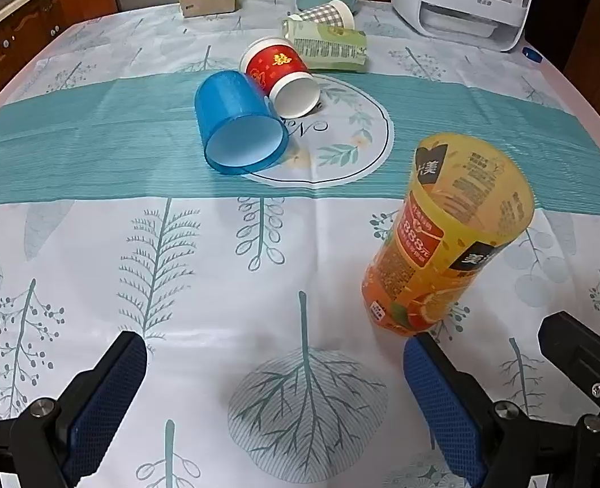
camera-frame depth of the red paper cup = 12.1 inches
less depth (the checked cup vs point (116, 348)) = point (116, 348)
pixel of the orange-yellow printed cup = (443, 232)
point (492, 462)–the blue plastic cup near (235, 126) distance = 10.6 inches
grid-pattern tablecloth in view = N
